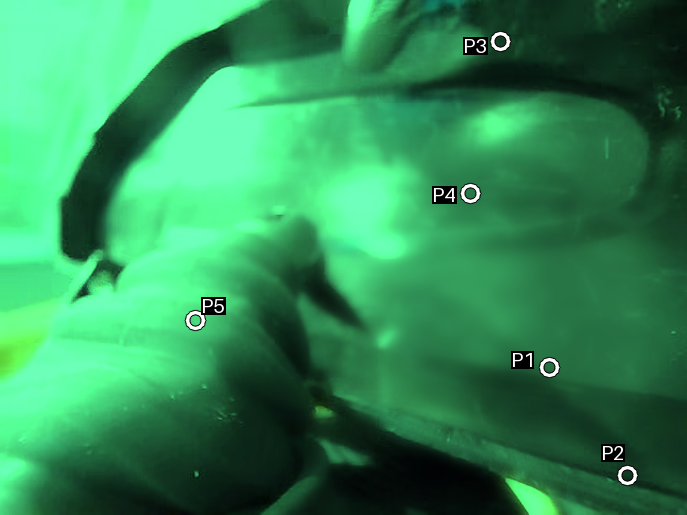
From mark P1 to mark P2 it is 27 millimeters.
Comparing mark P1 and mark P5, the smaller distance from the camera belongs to mark P5.
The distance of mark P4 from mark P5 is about 111 millimeters.
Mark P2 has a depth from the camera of 69 millimeters.
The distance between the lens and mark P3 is 95 millimeters.
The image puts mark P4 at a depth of 130 millimeters.
